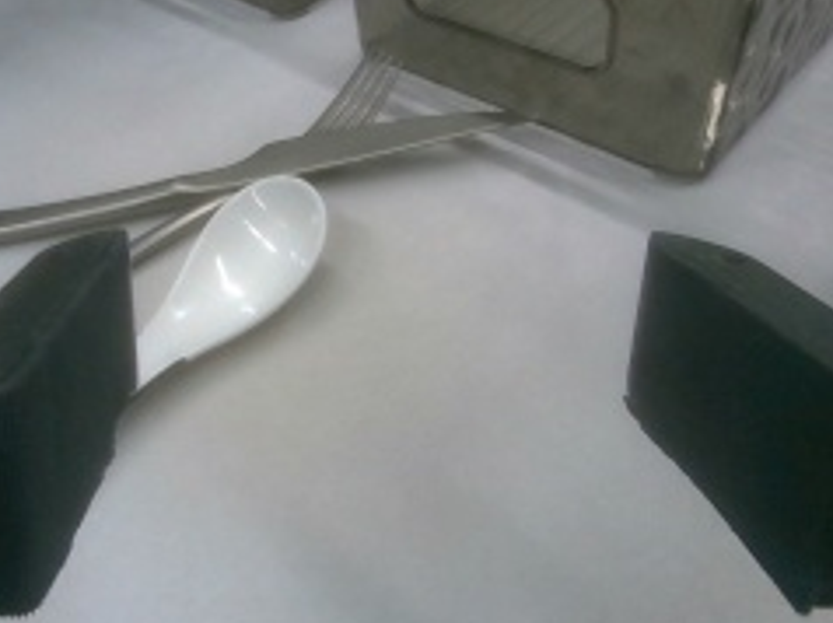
**Can u tell how long the spoon is**
About 6.7 centimetres

**So how far away from us is the knife in this picture?**
About 27.3 centimetres

